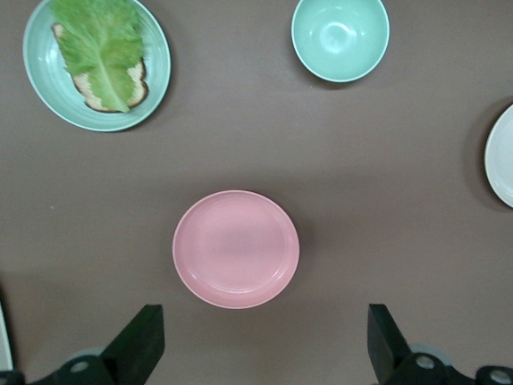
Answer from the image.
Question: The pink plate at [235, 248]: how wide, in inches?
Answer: 7.8 inches

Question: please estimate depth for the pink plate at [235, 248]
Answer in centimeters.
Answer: 56.8 centimeters

